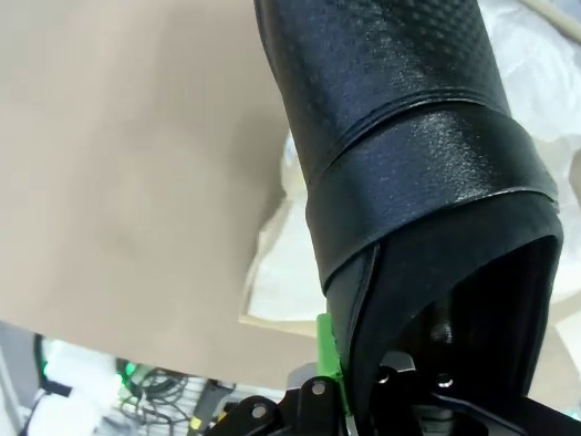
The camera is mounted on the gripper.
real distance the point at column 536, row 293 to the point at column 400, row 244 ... 54 mm
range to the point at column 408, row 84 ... 89 mm
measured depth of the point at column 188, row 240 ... 449 mm
